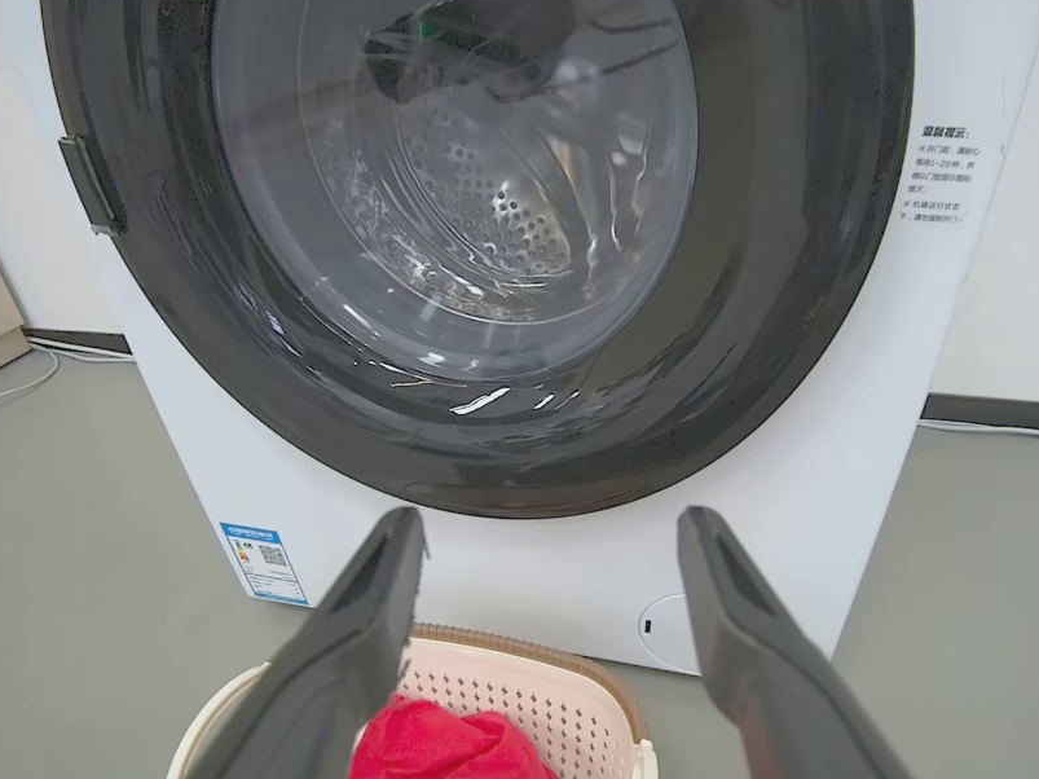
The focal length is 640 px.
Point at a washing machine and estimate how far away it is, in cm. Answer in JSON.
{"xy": [537, 206], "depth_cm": 44.2}
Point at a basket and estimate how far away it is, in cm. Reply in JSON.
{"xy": [474, 672], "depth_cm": 53.3}
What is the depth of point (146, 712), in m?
0.67
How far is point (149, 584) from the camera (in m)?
0.84
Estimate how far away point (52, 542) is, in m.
0.92
